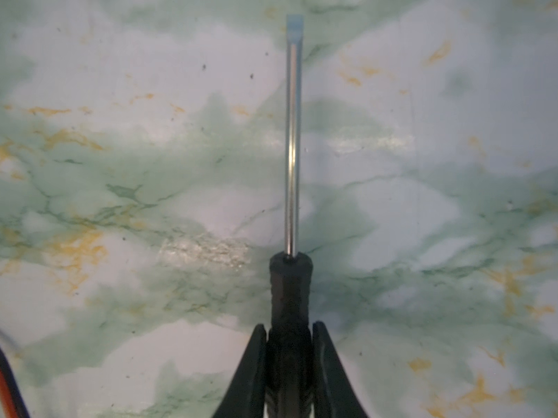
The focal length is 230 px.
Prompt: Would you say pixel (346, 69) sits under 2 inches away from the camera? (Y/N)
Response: N

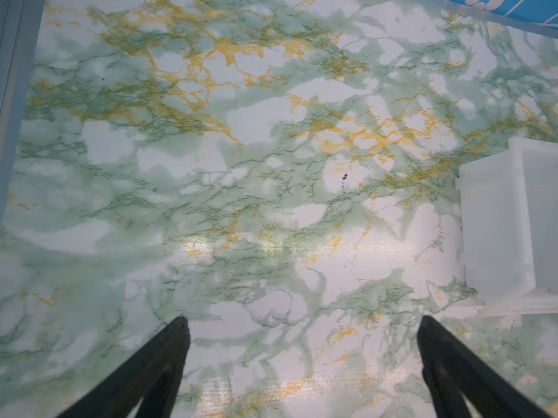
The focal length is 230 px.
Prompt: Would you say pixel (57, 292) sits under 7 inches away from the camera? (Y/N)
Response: N

